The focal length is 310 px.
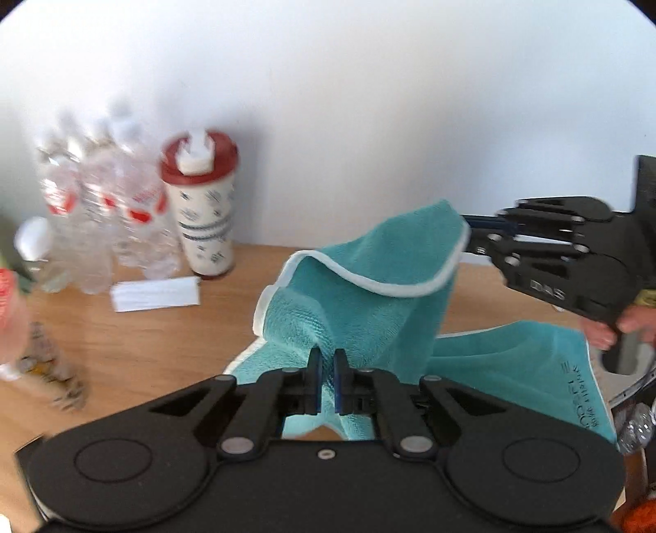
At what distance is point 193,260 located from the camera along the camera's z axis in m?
0.368

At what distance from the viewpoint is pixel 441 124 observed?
325 millimetres

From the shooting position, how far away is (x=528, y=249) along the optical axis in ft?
0.524

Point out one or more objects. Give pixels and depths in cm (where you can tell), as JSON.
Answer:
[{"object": "teal towel", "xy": [369, 304]}, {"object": "patterned cup", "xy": [203, 217], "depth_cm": 32.6}, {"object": "white folded paper", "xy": [156, 293], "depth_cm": 35.4}, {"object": "wooden table", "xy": [156, 340], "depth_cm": 32.1}]

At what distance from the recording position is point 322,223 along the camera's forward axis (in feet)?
1.475

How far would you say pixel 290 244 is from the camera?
479mm

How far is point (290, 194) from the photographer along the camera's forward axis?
409mm

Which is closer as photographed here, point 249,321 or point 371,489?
point 371,489

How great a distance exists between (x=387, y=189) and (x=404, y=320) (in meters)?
0.274

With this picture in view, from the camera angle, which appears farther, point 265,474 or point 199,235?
point 199,235

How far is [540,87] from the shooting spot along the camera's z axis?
0.866 ft

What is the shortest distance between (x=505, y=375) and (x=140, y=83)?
0.589 meters

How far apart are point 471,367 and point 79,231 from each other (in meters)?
0.537

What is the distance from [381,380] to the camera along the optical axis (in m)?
0.094

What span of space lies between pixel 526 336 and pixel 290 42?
1.613 feet

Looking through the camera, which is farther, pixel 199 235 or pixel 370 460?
pixel 199 235

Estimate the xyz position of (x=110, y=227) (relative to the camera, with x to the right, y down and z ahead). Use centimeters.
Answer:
(-29.1, -6.6, 32.3)

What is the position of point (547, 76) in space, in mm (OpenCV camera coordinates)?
(275, -255, 250)
